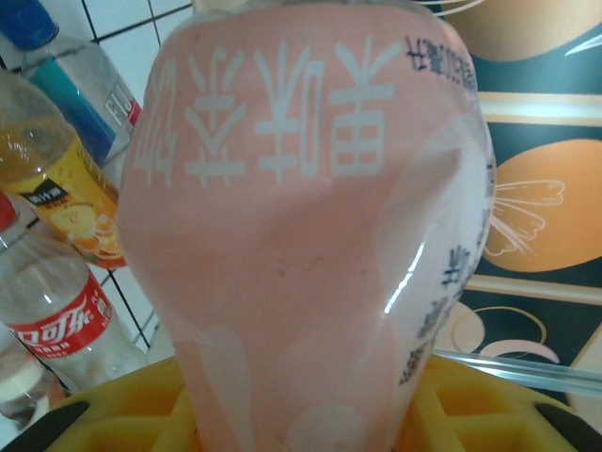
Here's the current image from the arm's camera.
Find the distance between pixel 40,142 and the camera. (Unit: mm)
228 millimeters
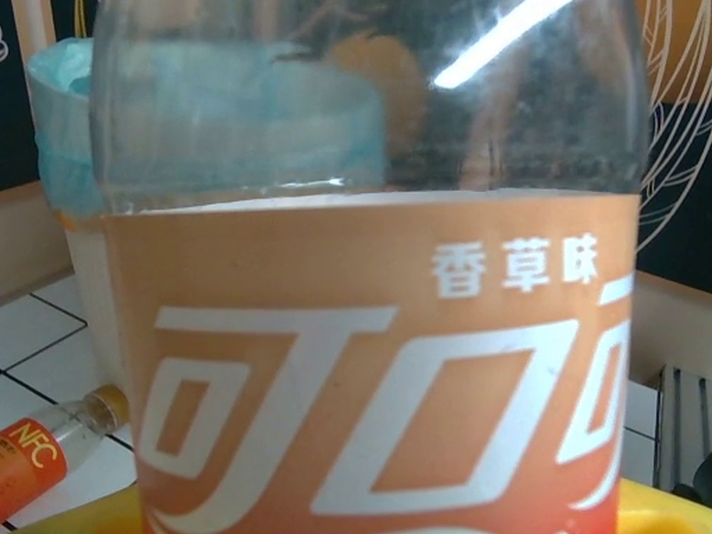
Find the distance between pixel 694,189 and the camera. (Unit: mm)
602 millimeters
